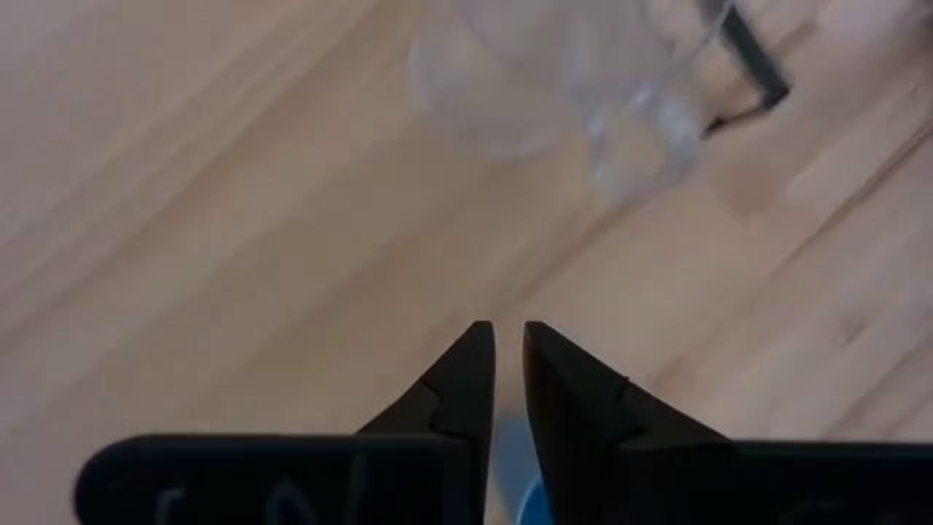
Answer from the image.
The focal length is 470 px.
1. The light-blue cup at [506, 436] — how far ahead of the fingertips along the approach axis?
about 7 inches
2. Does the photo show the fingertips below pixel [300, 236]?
yes
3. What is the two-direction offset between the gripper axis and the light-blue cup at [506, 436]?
right by 1 inch; down by 7 inches
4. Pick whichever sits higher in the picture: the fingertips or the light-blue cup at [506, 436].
the fingertips
